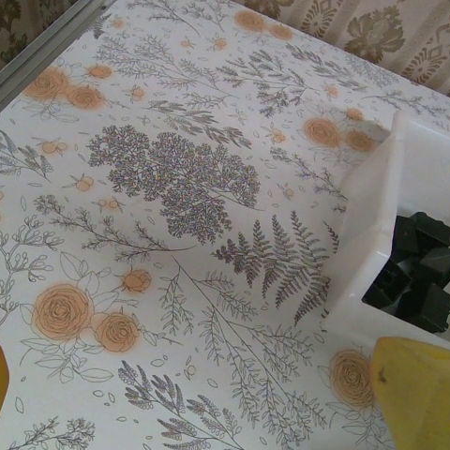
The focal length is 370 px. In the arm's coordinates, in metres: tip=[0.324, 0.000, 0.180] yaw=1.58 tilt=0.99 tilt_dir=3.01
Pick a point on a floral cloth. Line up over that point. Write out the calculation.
Floral cloth: at (133, 232)
Spot straight below the gripper: (135, 405)
Offset right in the picture ≈ -0.009 m
Offset up in the picture ≈ 0.125 m
Picture right, in the arm's axes = (cos(yaw), sin(yaw)) = (cos(1.58), sin(1.58)) = (-0.009, 1.000)
Picture up, in the arm's axes = (-sin(yaw), cos(yaw)) = (-1.000, -0.009)
Move = offset right × picture right + offset up × picture up = -0.009 × (-0.009, 1.000) + 0.125 × (-1.000, -0.009) = (-0.125, -0.010) m
Goal = tip + move = (0.324, 0.000) + (-0.125, -0.010) = (0.199, -0.010) m
Distance to move = √((-0.125)² + (-0.010)²) = 0.125 m
Lined up before the move (within 0.02 m)? 0.125 ≥ 0.02, so no
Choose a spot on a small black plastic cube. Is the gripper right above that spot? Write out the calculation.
Small black plastic cube: at (425, 307)
Spot straight below the gripper: (135, 405)
Offset right in the picture ≈ 0.204 m
Offset up in the picture ≈ 0.063 m
Picture right, in the arm's axes = (cos(yaw), sin(yaw)) = (cos(1.58), sin(1.58)) = (-0.009, 1.000)
Picture up, in the arm's axes = (-sin(yaw), cos(yaw)) = (-1.000, -0.009)
Move = offset right × picture right + offset up × picture up = 0.204 × (-0.009, 1.000) + 0.063 × (-1.000, -0.009) = (-0.065, 0.203) m
Goal = tip + move = (0.324, 0.000) + (-0.065, 0.203) = (0.259, 0.203) m
Distance to move = √((-0.065)² + 0.203²) = 0.213 m
Lined up (within 0.02 m)? 0.213 ≥ 0.02, so no
